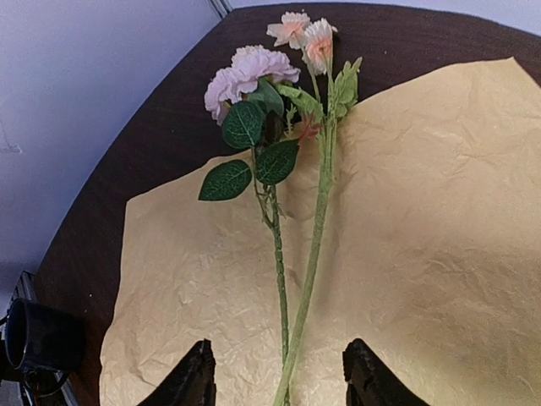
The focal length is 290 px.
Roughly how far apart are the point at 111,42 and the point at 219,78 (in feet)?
1.009

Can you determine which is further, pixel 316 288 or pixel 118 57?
pixel 118 57

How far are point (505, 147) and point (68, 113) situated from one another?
24.05 inches

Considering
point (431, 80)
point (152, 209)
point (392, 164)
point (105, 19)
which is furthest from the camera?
point (105, 19)

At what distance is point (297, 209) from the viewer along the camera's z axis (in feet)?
0.807

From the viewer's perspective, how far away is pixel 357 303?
19.2 cm

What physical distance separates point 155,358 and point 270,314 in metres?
0.120

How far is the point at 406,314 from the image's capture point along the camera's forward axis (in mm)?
175

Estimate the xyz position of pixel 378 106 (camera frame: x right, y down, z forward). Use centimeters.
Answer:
(10.3, -9.5, 26.4)

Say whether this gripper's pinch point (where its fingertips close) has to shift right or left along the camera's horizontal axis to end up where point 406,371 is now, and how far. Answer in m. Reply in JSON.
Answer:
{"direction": "right", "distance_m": 0.087}

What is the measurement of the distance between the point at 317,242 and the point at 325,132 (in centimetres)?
9.8

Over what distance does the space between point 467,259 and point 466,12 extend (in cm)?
35.5

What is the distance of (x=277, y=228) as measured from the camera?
8.45 inches

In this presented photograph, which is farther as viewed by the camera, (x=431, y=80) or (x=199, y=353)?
(x=431, y=80)

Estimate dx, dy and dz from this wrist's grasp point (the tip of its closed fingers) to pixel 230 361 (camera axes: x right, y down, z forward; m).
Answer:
(-0.037, 0.072, 0.108)

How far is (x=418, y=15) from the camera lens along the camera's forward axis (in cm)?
31.4

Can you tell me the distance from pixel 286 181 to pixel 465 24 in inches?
13.04

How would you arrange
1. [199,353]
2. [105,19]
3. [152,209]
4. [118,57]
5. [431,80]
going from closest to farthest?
[199,353] → [431,80] → [152,209] → [105,19] → [118,57]

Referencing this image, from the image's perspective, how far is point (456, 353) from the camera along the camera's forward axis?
0.148 m

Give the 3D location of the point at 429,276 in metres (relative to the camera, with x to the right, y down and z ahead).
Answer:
(0.111, 0.054, 0.180)

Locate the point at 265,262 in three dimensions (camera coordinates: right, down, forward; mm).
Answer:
(-8, 51, 234)

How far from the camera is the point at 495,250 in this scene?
0.544 feet

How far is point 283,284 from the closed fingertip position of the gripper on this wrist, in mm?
112

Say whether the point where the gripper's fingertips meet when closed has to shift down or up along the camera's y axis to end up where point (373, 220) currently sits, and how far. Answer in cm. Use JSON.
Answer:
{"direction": "up", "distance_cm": 4.0}

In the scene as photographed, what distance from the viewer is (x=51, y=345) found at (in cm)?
22.7

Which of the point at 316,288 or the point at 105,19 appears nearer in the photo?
the point at 316,288

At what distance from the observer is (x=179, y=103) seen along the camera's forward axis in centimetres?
41.2
